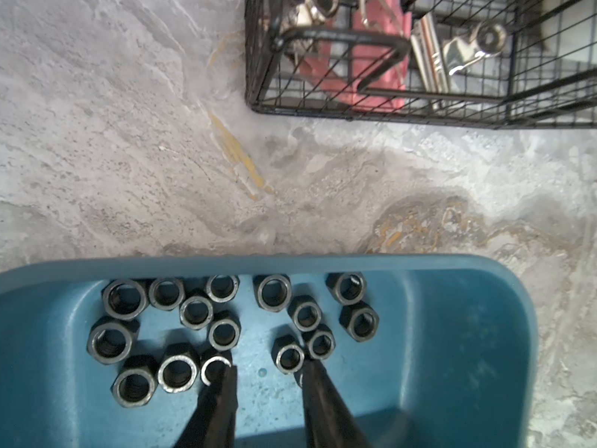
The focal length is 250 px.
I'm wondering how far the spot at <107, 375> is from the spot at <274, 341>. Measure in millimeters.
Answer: Approx. 94 millimeters.
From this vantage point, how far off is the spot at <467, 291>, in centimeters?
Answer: Approx. 14.3 centimeters.
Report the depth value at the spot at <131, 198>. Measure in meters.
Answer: Approx. 0.123 meters.
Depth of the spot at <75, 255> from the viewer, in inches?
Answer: Approx. 4.6 inches.
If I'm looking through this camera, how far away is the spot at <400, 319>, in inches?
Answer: Approx. 7.0 inches.
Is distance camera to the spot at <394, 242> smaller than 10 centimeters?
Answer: Nope.
